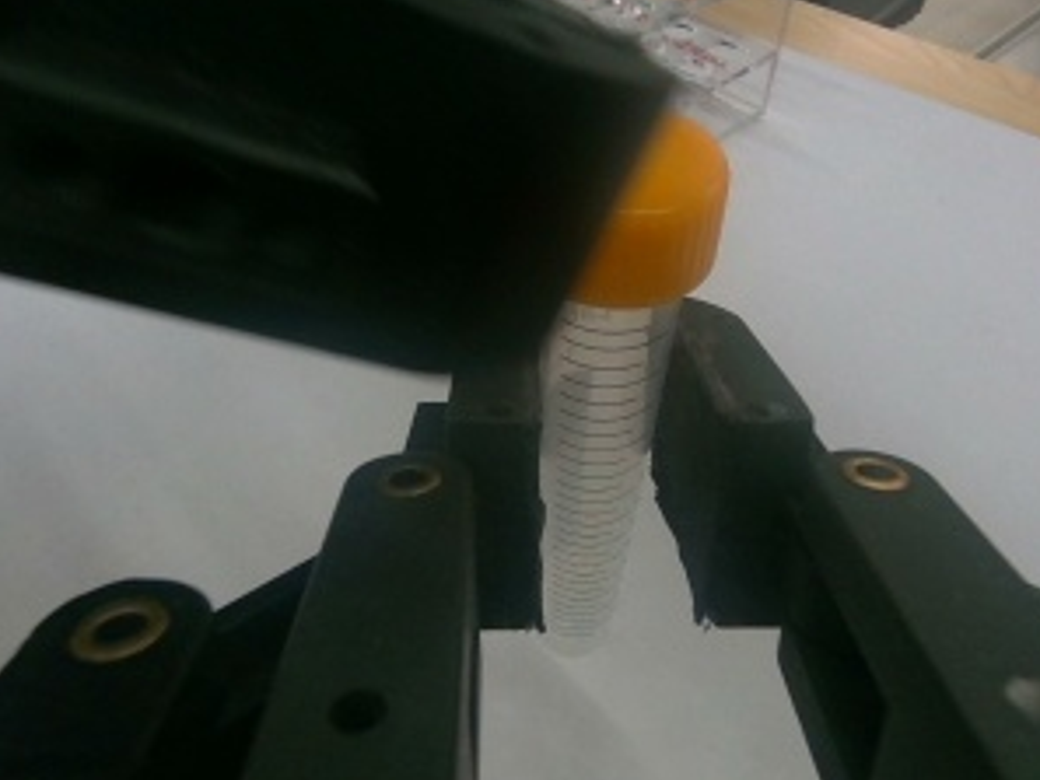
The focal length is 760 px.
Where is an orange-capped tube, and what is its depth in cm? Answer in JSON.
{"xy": [649, 267], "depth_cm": 6.5}
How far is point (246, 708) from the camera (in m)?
0.062
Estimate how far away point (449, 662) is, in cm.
5.2
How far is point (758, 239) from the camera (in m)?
0.280
